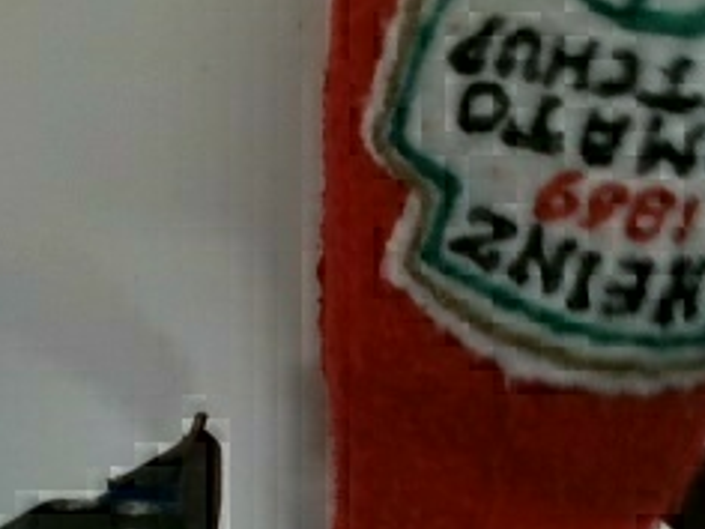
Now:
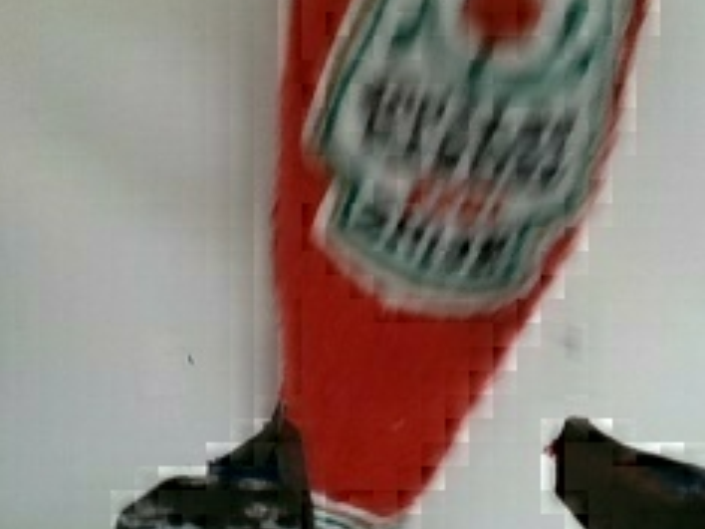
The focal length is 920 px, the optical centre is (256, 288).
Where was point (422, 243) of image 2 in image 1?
moved
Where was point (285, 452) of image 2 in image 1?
on the gripper
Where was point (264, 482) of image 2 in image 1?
on the gripper
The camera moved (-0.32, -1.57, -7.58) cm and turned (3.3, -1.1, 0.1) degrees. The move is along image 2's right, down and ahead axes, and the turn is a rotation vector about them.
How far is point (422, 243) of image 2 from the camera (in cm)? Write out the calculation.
Same point in image 1: it moved, so can't triangulate
Depth ~ 19.6 cm
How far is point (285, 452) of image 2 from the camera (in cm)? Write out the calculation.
Same point in image 1: it moves with the camera, so can't triangulate
Depth ~ 14.3 cm
